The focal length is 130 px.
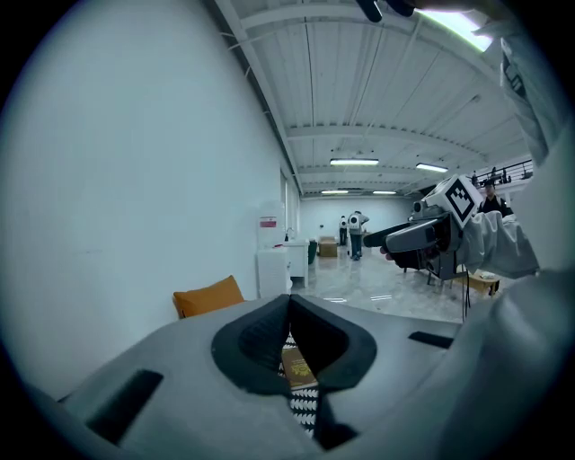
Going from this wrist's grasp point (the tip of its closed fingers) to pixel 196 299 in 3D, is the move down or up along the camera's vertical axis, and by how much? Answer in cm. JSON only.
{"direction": "down", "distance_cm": 24.5}

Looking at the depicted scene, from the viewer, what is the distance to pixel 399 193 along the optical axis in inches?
166.66

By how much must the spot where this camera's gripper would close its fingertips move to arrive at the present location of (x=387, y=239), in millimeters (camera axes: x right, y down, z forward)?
(135, -40, 58)

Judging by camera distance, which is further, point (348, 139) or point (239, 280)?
point (348, 139)

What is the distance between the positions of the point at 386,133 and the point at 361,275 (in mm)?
2844

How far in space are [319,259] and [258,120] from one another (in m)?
3.785

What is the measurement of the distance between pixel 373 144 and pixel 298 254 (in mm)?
2843

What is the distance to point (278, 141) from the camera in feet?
8.020

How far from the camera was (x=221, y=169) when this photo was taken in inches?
32.32

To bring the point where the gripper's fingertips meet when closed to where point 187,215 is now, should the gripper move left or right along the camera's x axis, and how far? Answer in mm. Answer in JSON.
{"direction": "left", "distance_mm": 482}

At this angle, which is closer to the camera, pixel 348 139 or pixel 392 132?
pixel 392 132

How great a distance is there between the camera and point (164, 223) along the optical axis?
1.444 ft

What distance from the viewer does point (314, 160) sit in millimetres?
3383

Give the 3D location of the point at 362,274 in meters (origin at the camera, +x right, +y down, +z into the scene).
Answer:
(1.644, 0.966, 2.663)

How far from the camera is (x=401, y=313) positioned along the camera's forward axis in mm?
1270

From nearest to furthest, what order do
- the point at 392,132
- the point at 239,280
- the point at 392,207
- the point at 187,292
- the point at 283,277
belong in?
the point at 187,292
the point at 239,280
the point at 283,277
the point at 392,132
the point at 392,207

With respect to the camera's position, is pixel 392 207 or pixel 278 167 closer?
pixel 278 167

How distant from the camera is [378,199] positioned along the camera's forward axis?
4.406 m

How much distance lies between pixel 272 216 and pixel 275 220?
0.050 meters

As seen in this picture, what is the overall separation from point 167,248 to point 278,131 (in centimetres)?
257.2

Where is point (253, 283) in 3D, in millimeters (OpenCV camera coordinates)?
(-324, 524, 1264)

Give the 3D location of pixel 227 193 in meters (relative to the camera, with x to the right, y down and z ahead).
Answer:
(-0.420, -0.260, 0.906)

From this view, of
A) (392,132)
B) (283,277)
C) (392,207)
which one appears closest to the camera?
(283,277)

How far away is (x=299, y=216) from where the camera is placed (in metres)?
4.909

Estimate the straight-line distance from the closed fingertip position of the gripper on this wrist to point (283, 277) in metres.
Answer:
1.211

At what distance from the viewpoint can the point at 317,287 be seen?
2.281m

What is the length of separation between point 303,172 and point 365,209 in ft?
8.708
